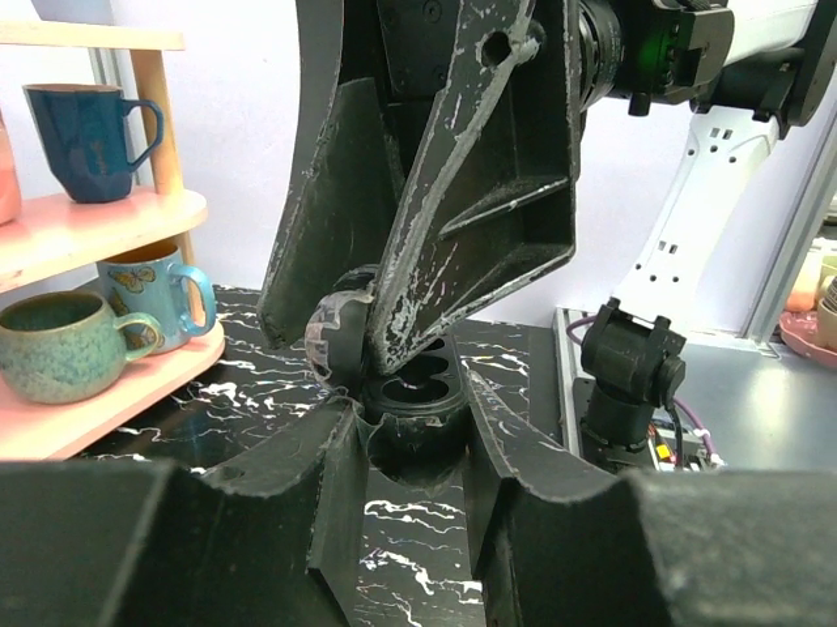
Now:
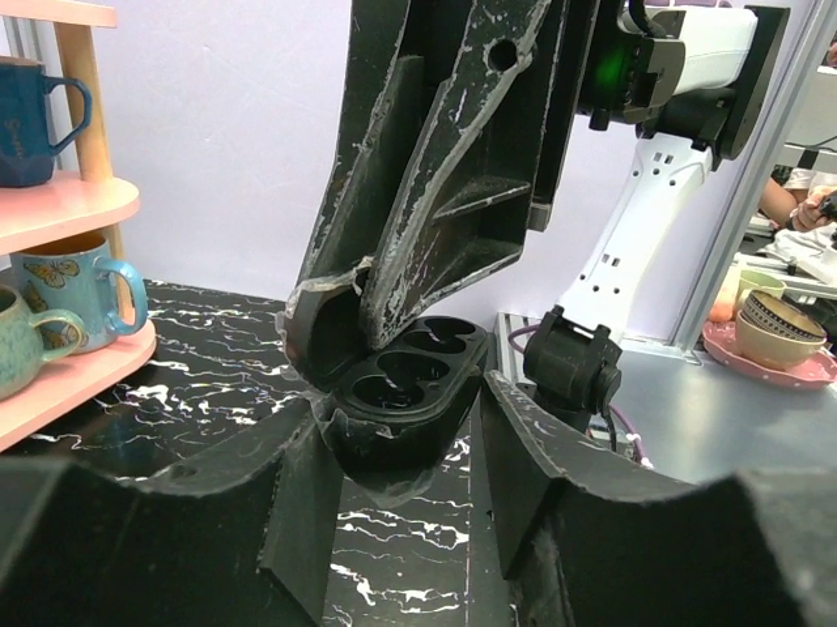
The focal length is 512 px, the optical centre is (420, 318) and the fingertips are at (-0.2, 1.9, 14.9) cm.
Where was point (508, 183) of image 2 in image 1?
[540, 181]
